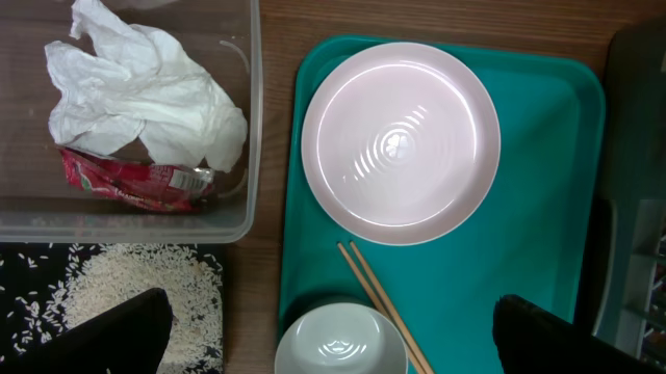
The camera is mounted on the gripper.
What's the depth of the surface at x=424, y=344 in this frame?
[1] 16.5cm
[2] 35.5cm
[2]
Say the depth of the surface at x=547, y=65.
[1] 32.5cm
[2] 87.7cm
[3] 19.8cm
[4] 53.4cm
[1]
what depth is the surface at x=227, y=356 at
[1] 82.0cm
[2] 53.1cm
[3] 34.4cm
[3]
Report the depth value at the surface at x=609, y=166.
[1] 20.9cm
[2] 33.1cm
[2]
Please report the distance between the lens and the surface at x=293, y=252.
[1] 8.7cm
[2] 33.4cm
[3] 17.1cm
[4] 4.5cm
[2]
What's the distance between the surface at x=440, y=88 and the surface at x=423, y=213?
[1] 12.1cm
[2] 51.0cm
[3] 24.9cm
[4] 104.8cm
[1]
